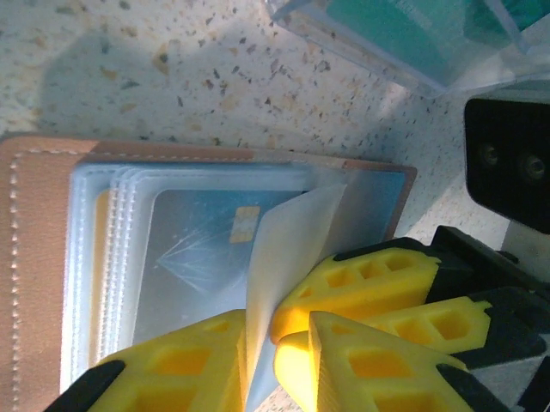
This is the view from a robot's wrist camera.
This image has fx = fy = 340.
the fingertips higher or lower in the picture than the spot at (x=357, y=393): Higher.
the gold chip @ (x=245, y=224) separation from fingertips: 31 millimeters.
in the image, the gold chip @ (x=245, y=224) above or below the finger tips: Above.
